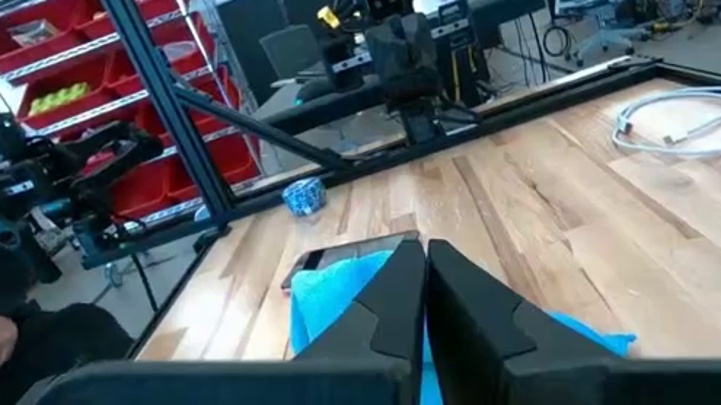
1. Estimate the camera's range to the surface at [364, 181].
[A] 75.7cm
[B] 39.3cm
[A]
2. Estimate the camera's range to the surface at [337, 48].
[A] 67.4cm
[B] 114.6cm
[A]
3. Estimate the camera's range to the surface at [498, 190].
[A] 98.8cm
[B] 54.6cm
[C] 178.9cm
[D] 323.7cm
[B]
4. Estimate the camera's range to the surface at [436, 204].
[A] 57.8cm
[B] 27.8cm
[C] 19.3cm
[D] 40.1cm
[A]
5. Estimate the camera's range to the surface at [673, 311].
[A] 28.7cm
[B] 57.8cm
[A]
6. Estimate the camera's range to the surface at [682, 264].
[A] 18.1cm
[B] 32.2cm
[B]
